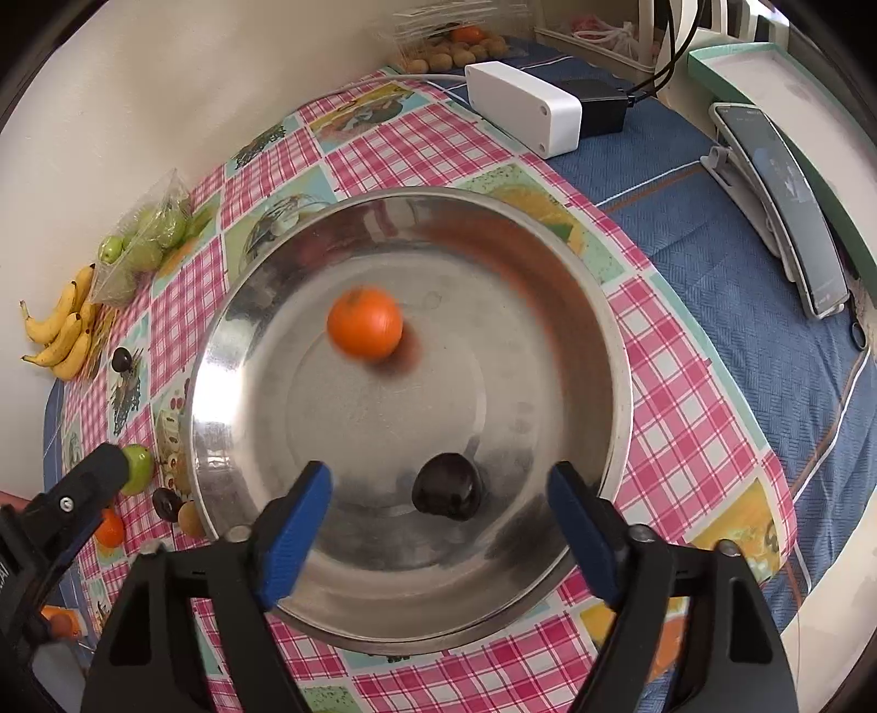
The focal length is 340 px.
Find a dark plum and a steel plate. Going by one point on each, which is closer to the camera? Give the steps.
Dark plum: pixel (447, 493), depth ≈ 13.0 cm
Steel plate: pixel (548, 328), depth ≈ 15.4 cm
Comparison: 13.0 < 15.4
Closer: dark plum
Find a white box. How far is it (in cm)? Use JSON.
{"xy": [521, 110], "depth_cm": 18.0}
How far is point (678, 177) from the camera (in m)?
0.170
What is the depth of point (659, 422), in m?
0.135
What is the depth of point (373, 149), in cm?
24.3
